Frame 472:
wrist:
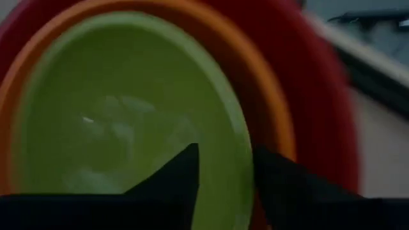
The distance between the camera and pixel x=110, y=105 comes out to 16 centimetres.
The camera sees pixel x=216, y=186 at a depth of 12 centimetres.
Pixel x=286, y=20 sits 10 centimetres from the camera.
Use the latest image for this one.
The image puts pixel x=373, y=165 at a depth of 19 centimetres.
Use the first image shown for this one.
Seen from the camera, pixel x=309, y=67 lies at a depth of 10 centimetres.
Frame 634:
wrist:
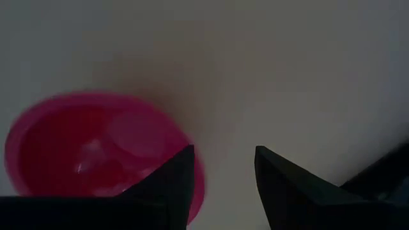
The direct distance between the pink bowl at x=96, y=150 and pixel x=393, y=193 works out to 24 centimetres.
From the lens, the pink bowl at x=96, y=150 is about 15 centimetres away.
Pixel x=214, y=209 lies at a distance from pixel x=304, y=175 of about 16 centimetres.
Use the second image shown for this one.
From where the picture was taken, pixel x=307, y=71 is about 14 centimetres away.
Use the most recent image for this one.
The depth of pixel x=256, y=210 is 20 centimetres.
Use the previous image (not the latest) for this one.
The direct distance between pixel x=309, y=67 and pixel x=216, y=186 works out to 8 centimetres.
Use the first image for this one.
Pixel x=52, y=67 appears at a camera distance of 15 centimetres.
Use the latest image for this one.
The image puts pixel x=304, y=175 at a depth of 7 centimetres.
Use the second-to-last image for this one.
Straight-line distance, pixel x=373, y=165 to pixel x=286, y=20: 17 centimetres.
